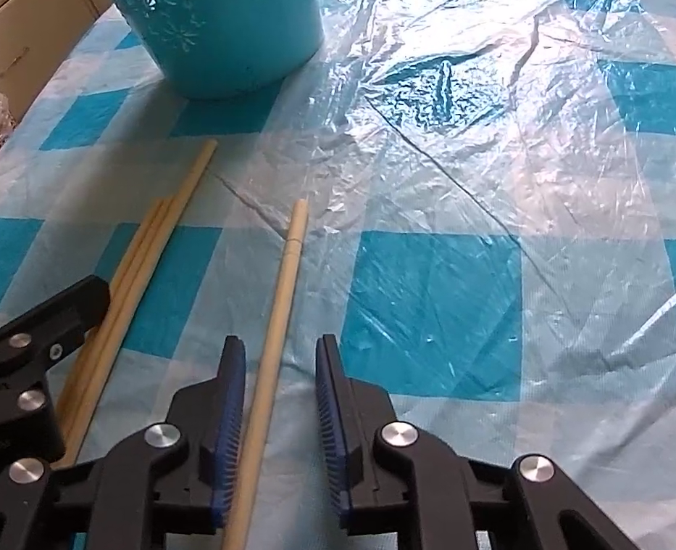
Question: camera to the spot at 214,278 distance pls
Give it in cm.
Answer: It's about 16.6 cm away.

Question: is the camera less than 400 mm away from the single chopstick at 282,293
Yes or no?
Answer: yes

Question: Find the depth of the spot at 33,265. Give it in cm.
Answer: Roughly 19.0 cm.

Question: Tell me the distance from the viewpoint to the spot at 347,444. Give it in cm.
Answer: The spot at 347,444 sits about 8.3 cm away.

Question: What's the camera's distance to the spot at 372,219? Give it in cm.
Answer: 16.8 cm from the camera.

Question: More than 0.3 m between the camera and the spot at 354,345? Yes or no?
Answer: no

